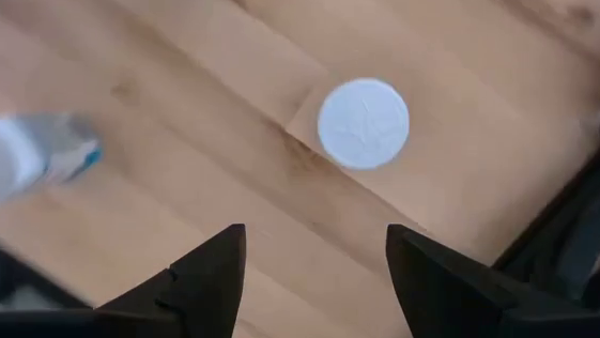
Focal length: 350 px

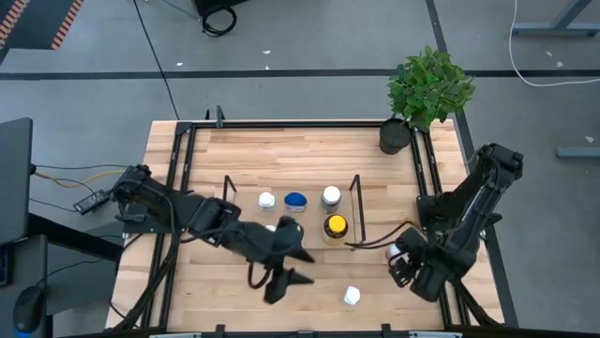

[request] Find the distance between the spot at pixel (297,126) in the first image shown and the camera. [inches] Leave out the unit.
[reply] 8.8
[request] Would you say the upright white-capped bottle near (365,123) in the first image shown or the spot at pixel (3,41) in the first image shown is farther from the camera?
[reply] spot at pixel (3,41) in the first image shown
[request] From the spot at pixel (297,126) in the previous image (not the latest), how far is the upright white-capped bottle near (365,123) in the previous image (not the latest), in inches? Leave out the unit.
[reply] 3.3
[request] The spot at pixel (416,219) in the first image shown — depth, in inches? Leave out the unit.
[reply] 9.0
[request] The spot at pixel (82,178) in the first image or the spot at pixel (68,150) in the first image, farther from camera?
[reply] spot at pixel (82,178) in the first image
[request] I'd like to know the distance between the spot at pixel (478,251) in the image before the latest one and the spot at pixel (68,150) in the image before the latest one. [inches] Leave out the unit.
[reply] 10.4
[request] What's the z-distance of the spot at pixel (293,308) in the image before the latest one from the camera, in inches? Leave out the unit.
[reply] 9.6
